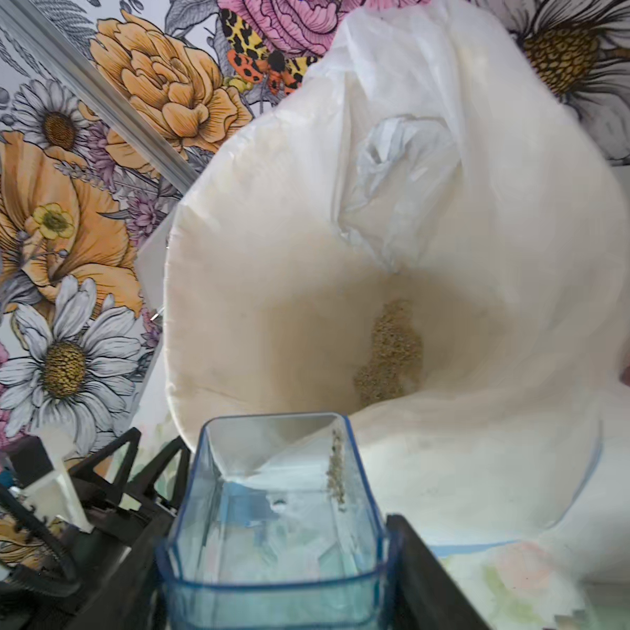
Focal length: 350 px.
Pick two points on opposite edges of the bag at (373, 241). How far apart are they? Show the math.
Real size ≈ 27.1 cm
Edges: (205, 171), (619, 343)
Size in pixels = √((619 − 205)² + (343 − 171)²) = 448 px
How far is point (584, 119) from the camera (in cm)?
37.5
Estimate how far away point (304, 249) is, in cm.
35.1
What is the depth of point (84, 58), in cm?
55.8
